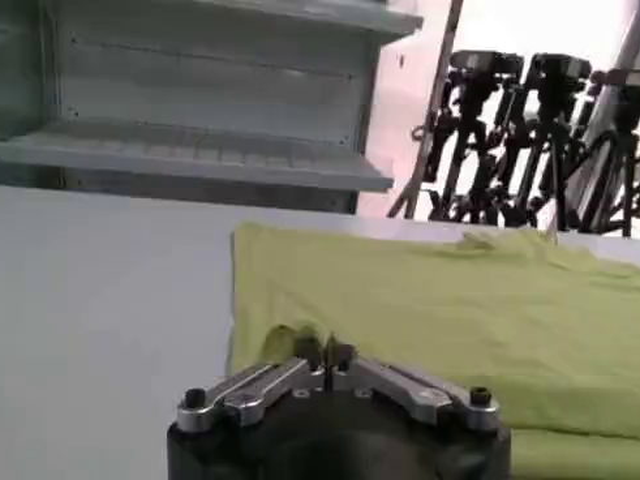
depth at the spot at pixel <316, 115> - 133 centimetres
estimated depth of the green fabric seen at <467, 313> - 37 centimetres
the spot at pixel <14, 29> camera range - 99 centimetres
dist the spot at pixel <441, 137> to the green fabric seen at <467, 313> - 102 centimetres
